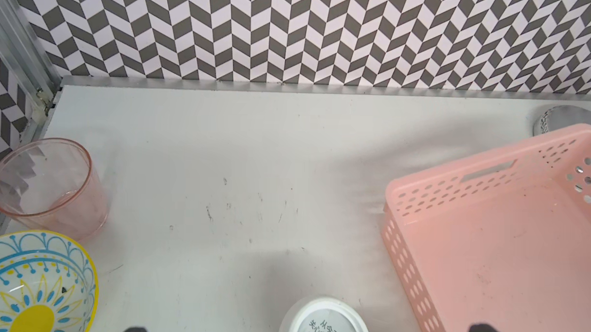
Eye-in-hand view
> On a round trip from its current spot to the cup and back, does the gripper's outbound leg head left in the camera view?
Yes.
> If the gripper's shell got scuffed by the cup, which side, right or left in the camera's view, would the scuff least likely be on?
Right.
